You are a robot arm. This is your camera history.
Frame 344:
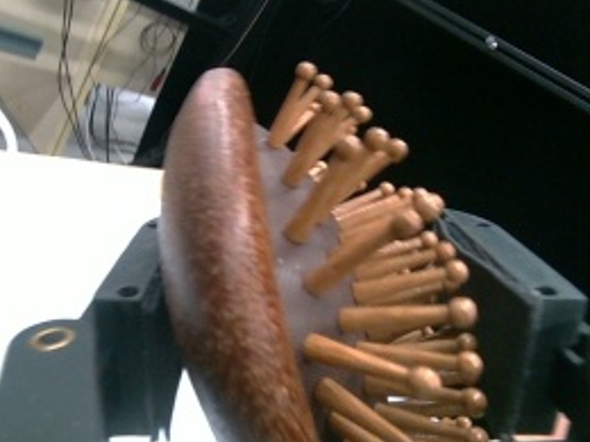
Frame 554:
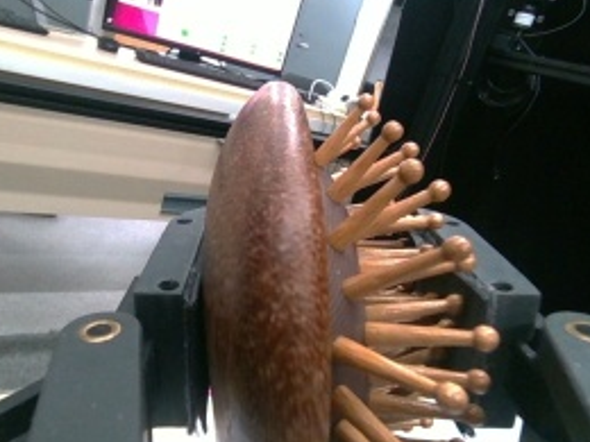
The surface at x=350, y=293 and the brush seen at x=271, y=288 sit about 2.5 cm from each other.
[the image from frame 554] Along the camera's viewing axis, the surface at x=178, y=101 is 125.7 cm out.
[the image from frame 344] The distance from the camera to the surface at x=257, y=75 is 149.2 cm.
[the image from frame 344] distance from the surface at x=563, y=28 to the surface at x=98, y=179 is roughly 103.1 cm
